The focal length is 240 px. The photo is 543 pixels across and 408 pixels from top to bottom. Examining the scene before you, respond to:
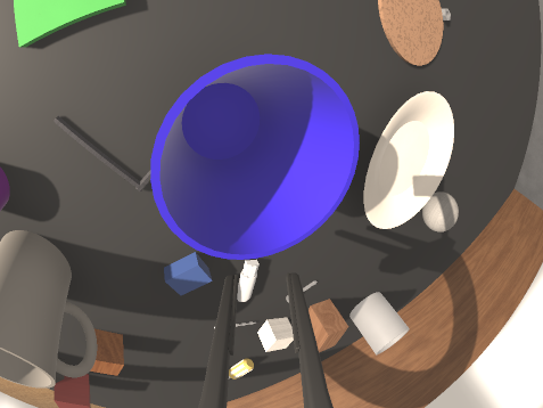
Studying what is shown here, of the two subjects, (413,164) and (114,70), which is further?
(413,164)

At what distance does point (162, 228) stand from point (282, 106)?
0.404 feet

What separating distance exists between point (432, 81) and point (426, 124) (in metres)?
0.049

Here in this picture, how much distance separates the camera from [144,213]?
0.158 metres

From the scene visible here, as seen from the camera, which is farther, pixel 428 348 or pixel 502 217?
pixel 502 217

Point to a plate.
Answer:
[409,160]

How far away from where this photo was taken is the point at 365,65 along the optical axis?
164mm

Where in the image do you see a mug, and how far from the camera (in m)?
(24, 312), 0.080 m

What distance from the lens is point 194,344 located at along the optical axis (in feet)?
0.913

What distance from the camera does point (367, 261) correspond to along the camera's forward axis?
12.79 inches

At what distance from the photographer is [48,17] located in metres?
0.061

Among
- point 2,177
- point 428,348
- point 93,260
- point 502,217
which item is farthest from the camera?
point 502,217

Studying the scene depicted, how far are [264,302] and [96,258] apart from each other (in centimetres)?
19.4

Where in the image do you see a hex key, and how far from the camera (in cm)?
(103, 156), 12.2 cm

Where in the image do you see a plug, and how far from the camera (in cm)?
[247, 280], 22.2 cm

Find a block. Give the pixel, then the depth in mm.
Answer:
(187, 274), 183 mm

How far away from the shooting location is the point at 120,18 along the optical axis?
8.8 centimetres

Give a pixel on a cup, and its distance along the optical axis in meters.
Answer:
[254, 156], 0.152 meters

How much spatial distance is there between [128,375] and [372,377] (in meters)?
0.574

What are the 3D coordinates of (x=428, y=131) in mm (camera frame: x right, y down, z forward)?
(180, -81, 229)

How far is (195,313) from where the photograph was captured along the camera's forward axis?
0.241 metres

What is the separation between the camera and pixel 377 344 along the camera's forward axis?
13.73 inches

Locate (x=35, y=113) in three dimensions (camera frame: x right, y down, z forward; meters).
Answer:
(-0.141, -0.056, 0.090)
